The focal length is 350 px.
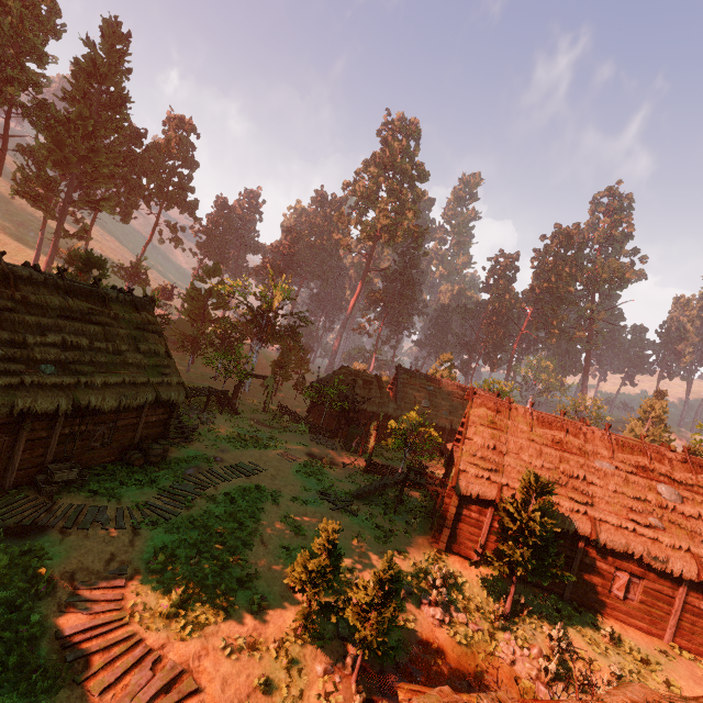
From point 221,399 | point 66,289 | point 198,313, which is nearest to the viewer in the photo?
point 66,289

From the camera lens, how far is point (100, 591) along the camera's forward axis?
10266 millimetres

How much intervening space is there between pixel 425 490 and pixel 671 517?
13267mm

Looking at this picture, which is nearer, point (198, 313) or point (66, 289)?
point (66, 289)

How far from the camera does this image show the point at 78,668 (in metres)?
8.24

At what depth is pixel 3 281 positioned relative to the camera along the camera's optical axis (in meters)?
13.7

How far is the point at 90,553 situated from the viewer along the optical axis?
11.1 m

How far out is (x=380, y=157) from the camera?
67.1 m

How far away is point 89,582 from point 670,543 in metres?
22.2

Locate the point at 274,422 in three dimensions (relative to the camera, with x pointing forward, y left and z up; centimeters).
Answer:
(3212, 708, -648)

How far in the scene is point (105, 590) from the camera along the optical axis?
1035 cm

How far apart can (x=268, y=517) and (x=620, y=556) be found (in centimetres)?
1588

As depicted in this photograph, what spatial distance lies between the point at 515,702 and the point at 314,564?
7.34m

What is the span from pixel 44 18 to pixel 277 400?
47.8 m

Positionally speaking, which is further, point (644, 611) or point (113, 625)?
point (644, 611)

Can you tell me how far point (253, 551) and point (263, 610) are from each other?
8.35 feet

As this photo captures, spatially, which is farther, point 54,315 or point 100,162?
point 100,162

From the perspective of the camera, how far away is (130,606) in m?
10.2

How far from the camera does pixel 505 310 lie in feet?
235

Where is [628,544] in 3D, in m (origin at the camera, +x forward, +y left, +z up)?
(15.38, -12.14, -8.44)

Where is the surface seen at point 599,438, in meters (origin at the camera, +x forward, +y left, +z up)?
(19.22, -13.54, -4.77)

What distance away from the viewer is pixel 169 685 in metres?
8.46

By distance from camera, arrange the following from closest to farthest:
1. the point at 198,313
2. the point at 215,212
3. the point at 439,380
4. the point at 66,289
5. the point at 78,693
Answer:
the point at 78,693
the point at 66,289
the point at 439,380
the point at 198,313
the point at 215,212
